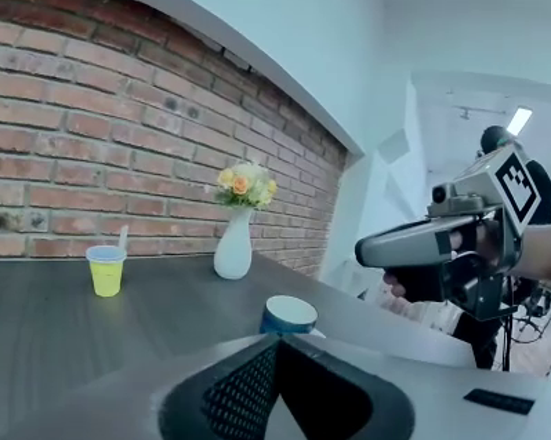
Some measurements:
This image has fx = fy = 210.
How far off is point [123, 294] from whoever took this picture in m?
0.34 m
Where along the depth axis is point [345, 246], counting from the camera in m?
1.32 m
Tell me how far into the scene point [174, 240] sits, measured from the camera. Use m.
0.61 m
